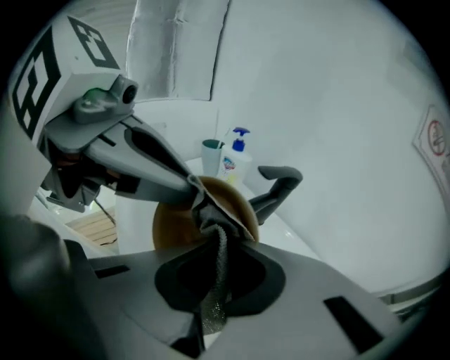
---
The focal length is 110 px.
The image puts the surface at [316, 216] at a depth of 22.7 centimetres.
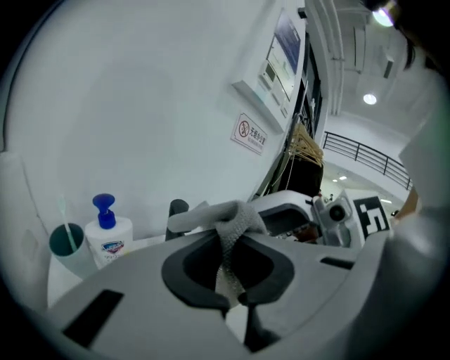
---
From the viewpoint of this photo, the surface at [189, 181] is 33.0 centimetres away.
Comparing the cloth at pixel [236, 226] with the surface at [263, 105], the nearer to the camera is the cloth at pixel [236, 226].
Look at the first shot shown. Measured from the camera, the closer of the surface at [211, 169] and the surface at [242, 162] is the surface at [242, 162].
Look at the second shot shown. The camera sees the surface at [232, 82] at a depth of 28.5 centimetres.
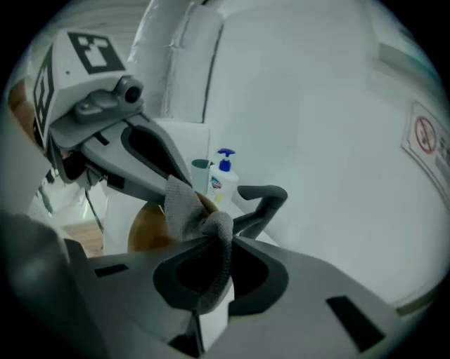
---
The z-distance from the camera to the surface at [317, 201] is 19.8 centimetres.
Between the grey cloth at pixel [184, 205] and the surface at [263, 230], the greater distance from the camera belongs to the surface at [263, 230].
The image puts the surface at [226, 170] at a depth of 27.7 centimetres.
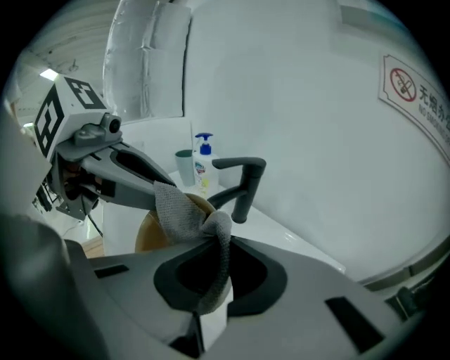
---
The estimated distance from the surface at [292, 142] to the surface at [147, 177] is 28.0 centimetres.
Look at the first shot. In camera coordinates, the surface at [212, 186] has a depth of 10.6 centimetres.
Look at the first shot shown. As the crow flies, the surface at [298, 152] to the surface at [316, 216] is 18.0 centimetres.
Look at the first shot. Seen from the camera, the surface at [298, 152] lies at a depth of 23.9 centimetres.
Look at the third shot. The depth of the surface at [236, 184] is 28.0 centimetres.
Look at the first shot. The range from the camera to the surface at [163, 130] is 35.7 centimetres.
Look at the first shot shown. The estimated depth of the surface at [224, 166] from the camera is 29.9 centimetres.
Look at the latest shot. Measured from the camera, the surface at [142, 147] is 36.3 centimetres away.
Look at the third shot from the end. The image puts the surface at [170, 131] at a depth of 24.0 centimetres.
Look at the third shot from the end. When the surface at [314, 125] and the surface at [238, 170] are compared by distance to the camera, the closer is the surface at [238, 170].
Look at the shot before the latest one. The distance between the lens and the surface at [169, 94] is 34.4 centimetres.
